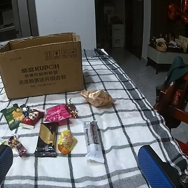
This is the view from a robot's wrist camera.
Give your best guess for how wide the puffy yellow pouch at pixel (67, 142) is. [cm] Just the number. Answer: 3.9
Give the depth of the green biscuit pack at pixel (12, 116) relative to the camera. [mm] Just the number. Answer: 355
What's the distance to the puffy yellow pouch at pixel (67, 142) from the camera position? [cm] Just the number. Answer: 27.4
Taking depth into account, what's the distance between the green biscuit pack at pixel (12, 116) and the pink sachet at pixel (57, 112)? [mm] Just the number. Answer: 121
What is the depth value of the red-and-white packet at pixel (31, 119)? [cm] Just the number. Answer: 33.3
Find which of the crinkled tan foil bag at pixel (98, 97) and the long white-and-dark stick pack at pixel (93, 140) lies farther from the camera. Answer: crinkled tan foil bag
